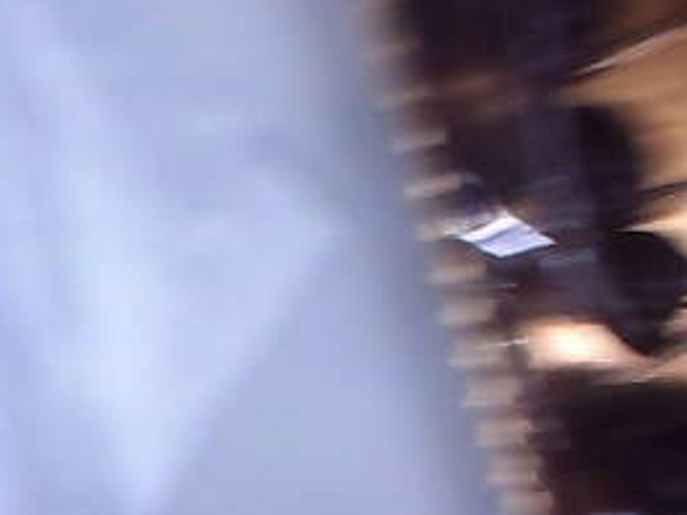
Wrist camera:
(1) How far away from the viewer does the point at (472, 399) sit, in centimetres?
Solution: Estimated at 27.5 centimetres.
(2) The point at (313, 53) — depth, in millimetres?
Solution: Close to 240 millimetres.
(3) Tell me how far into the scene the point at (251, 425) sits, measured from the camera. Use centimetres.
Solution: Close to 25.8 centimetres.
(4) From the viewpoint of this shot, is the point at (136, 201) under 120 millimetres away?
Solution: No
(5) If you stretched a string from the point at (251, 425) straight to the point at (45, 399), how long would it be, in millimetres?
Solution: 45 millimetres
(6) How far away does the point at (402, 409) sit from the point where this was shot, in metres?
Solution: That's 0.270 metres.
